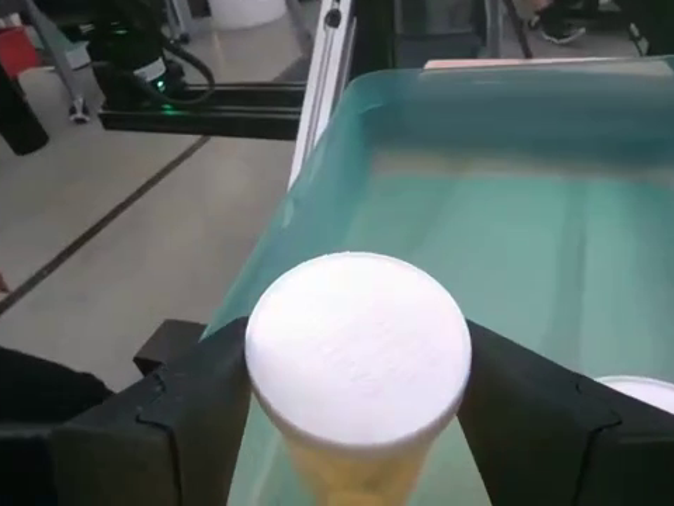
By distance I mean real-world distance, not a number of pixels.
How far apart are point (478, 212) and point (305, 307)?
197mm

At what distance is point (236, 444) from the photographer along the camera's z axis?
0.289 ft

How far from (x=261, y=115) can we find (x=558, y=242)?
0.25 m

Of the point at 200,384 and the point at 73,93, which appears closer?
the point at 200,384

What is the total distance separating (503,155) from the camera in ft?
0.97

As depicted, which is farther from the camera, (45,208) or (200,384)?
(45,208)

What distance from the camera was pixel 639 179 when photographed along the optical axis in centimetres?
26.9

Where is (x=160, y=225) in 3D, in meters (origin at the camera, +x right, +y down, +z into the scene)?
(-0.673, -0.104, 1.684)

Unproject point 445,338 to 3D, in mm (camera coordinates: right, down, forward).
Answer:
(20, 16, 87)

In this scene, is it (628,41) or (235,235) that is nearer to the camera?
(628,41)

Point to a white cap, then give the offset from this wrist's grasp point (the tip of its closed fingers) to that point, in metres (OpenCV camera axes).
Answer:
(357, 345), offset (0.001, -0.002, -0.023)

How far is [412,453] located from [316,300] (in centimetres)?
3.3

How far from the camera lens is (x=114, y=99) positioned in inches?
16.49

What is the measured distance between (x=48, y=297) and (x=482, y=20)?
5.305 feet

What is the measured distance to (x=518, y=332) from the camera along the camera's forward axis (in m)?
0.20

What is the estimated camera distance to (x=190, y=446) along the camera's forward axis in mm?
63

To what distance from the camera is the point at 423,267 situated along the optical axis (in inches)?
9.31

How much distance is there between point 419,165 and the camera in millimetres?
312
